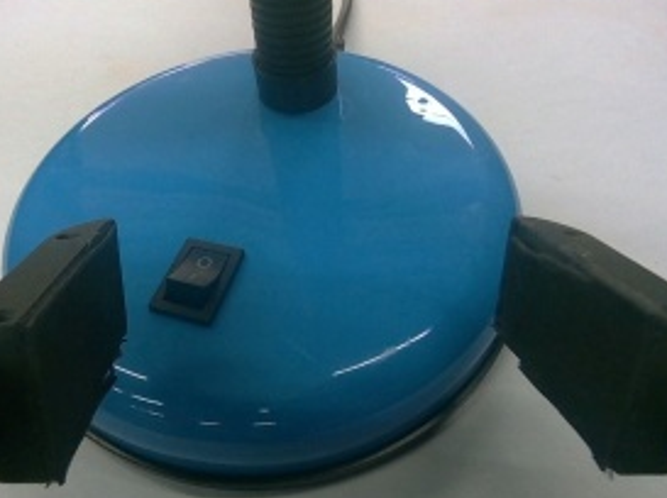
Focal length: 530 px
**How far should the jaws open to grab the black rocker switch @ [189, 296] in cm?**
1.4 cm

